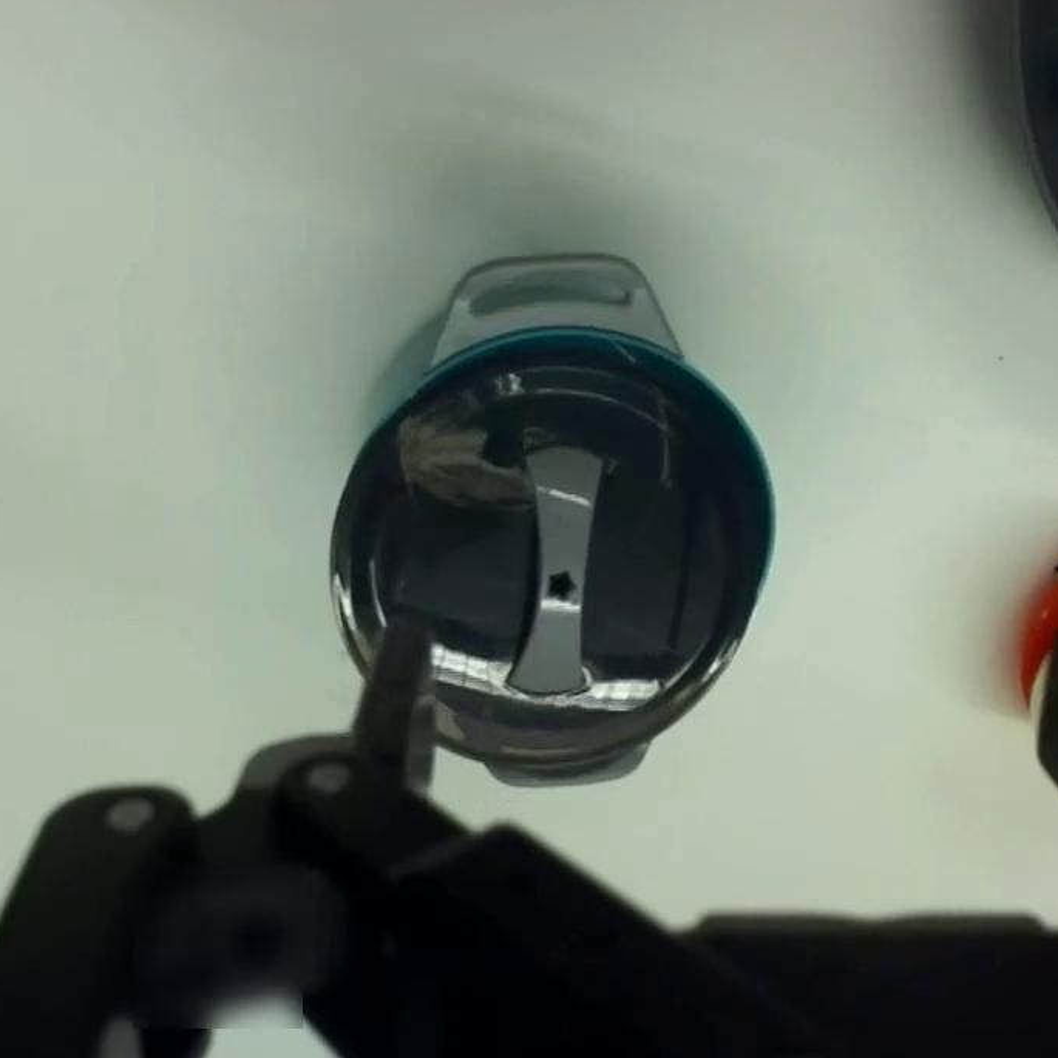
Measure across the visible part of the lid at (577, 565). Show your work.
Real span ≈ 11.3 cm
Edges: (406, 404), (705, 686)
Span in pixels = √((705 - 406)² + (686 - 404)²) = 411 px
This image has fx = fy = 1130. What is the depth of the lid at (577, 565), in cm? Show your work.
Depth = focal length × real span / span in pixels = 1130 × 11.3 / 411 = 31.1 cm
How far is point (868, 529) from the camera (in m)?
0.40
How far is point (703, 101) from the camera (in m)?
0.34
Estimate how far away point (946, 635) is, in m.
0.42
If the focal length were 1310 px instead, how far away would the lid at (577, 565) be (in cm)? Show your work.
Depth = focal length × real span / span in pixels = 1310 × 11.3 / 411 = 36.0 cm
